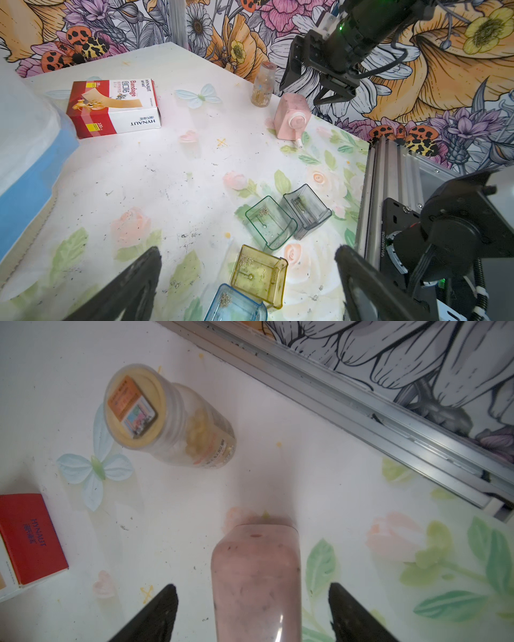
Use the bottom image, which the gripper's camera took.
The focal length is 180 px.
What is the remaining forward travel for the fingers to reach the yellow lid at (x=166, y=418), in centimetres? 3.3cm or so.
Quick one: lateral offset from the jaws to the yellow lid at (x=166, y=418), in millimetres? Estimate: 44mm left.
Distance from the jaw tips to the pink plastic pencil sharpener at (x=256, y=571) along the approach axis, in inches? Something like 0.3in.
